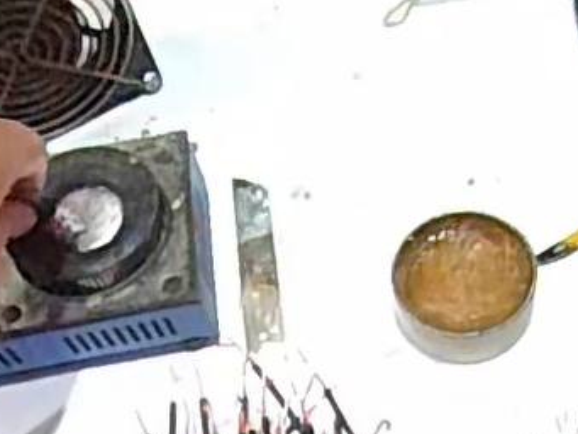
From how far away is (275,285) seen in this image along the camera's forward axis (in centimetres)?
46.3

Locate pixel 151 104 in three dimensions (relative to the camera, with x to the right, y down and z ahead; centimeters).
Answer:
(-7.3, -6.0, 53.4)

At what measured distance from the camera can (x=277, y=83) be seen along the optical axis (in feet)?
1.76

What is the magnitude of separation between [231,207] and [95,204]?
0.08 m

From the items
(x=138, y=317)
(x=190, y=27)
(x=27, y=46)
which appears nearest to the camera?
(x=138, y=317)

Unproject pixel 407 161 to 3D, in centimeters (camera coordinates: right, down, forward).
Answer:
(6.1, -2.8, 49.3)

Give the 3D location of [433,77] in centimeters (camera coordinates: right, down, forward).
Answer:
(7.7, -7.5, 51.9)

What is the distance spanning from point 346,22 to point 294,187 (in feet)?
0.37

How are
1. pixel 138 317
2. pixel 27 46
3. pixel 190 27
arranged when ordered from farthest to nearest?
1. pixel 190 27
2. pixel 27 46
3. pixel 138 317

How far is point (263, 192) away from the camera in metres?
0.49

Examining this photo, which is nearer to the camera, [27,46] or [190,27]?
[27,46]

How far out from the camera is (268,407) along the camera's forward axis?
1.234 ft

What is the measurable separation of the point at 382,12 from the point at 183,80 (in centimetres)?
11.7

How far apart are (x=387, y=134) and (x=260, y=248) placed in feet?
0.30

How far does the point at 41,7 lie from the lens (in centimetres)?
48.5

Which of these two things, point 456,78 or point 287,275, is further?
point 456,78

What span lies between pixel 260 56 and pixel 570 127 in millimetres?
176

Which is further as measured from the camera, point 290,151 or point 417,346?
point 290,151

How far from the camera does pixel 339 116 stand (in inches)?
20.35

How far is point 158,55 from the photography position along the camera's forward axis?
0.55 metres

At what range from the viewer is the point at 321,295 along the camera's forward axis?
0.46m

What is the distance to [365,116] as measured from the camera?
1.685 feet

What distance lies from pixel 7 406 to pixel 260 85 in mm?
213
